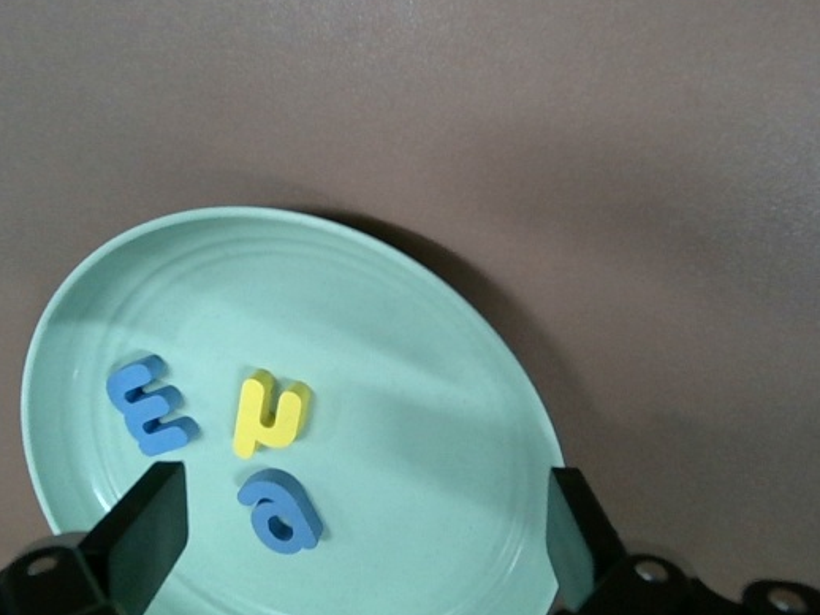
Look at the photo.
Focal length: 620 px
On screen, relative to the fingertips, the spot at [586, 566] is lower.
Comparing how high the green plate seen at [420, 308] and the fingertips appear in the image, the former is higher.
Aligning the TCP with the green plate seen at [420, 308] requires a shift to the right.
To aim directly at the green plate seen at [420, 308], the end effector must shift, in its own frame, up.
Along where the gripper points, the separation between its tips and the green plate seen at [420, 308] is 0.040 m.
